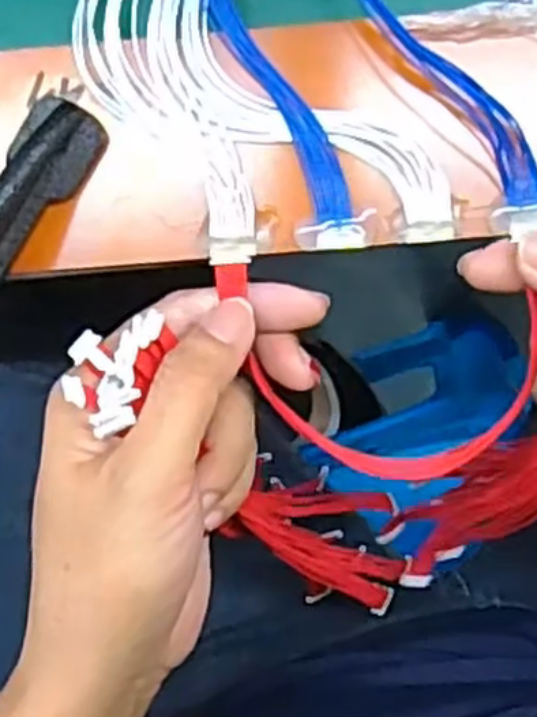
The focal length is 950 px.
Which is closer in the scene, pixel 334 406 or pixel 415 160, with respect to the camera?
pixel 415 160

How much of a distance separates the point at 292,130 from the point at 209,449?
0.358 ft

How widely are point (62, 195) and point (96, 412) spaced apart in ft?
0.240

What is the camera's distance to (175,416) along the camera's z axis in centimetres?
28.6

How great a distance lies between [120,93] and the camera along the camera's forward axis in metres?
0.309

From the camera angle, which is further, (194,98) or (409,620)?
(409,620)

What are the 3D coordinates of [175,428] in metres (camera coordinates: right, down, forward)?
(-0.027, 0.020, 0.286)

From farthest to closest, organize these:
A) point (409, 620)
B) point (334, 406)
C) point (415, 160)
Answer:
1. point (334, 406)
2. point (409, 620)
3. point (415, 160)

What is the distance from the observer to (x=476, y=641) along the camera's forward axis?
1.420 ft

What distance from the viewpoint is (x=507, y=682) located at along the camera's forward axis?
0.390 metres

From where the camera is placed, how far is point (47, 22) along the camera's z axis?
13.08 inches

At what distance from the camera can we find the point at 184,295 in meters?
0.314

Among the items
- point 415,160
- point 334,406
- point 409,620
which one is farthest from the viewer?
point 334,406

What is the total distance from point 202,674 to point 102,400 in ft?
0.676

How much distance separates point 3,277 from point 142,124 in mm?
67

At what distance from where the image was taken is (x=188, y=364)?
0.952ft

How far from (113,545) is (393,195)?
0.136m

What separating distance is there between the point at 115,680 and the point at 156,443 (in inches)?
3.01

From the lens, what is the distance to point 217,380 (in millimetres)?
294

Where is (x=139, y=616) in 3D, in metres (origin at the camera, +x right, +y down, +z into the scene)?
(-0.037, 0.076, 0.290)

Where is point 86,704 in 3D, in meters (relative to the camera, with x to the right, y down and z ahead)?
(-0.054, 0.104, 0.299)

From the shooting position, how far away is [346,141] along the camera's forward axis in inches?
11.82

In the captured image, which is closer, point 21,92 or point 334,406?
point 21,92
